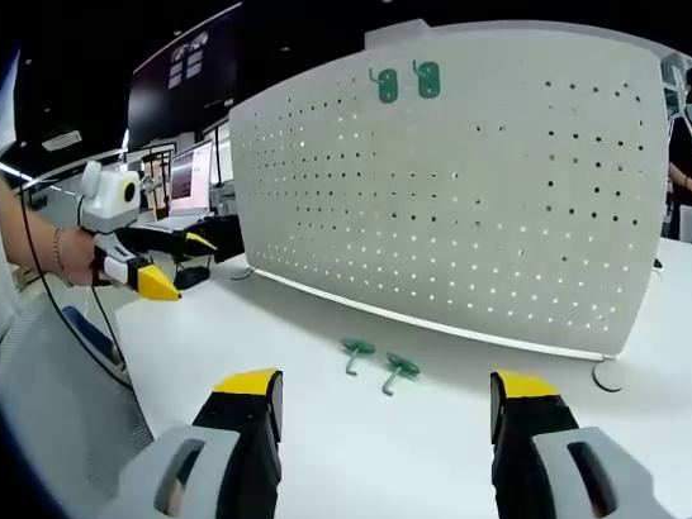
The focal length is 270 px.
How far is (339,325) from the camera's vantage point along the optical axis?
1.253ft

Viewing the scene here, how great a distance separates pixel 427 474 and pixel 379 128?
363 millimetres

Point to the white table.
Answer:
(378,444)

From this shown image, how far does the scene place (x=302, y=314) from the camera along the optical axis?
1.372ft

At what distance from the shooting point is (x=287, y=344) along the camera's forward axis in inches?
13.78

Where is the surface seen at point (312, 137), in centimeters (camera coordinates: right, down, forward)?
(-5.4, -17.9, 36.5)

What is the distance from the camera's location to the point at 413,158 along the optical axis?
28.4 centimetres

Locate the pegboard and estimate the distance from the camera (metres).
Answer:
(468, 179), 0.253 metres

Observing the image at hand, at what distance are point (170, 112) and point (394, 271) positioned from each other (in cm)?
86.2

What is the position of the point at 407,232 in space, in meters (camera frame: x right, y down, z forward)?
(0.075, -0.033, 0.323)

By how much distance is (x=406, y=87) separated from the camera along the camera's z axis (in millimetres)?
255

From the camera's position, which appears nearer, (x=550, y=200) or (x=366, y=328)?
(x=550, y=200)

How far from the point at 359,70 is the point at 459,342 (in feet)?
1.231

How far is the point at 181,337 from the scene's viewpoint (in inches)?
14.56

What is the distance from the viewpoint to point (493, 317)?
0.286m

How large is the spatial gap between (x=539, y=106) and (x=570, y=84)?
47 mm

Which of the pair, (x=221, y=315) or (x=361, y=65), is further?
(x=221, y=315)

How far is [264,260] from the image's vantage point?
1.828ft

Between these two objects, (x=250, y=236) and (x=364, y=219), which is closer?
(x=364, y=219)

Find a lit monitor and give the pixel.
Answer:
(193, 187)
